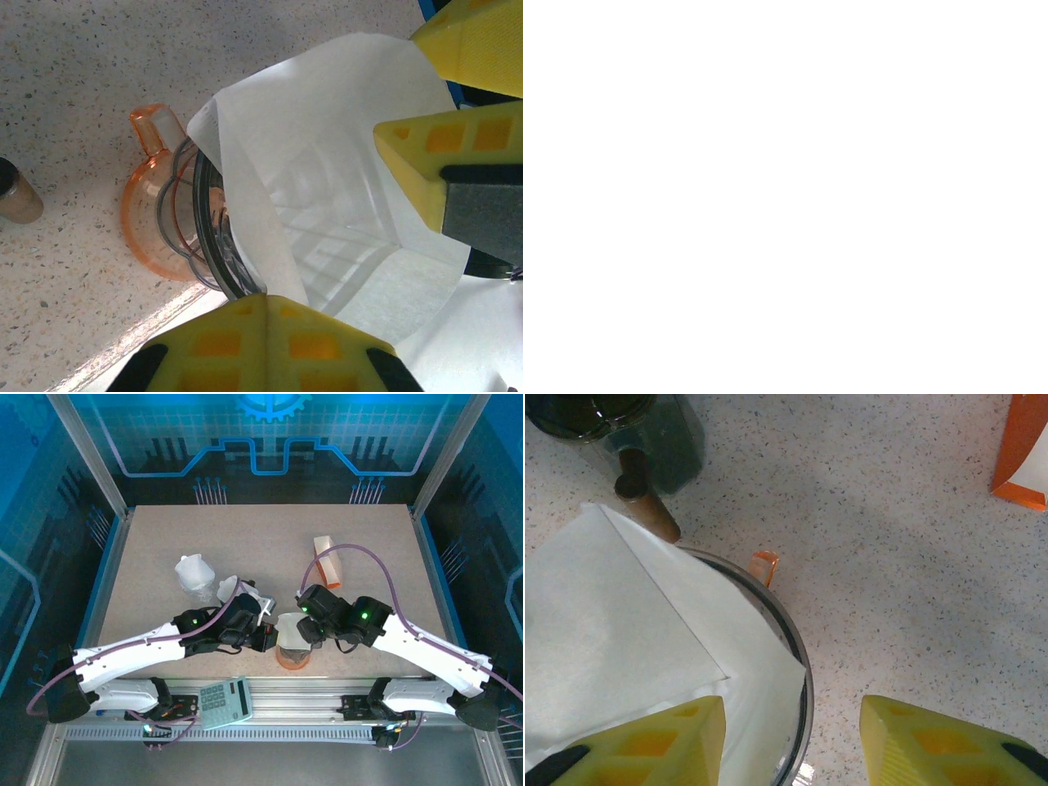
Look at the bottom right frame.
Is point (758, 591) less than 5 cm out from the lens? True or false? False
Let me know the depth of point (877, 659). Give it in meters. 0.274 m
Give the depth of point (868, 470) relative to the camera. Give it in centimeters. 28.4 cm
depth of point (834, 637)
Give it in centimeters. 27.4 cm
